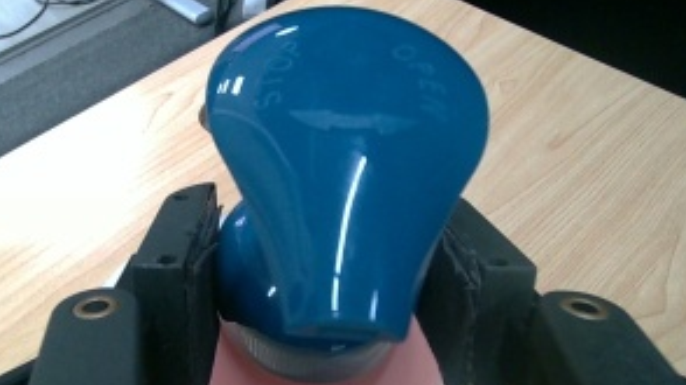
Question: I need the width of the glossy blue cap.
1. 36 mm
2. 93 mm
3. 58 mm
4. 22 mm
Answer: 1.

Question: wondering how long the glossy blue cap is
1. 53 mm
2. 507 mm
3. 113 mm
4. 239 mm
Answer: 1.

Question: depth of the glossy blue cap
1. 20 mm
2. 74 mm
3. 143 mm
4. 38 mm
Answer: 2.

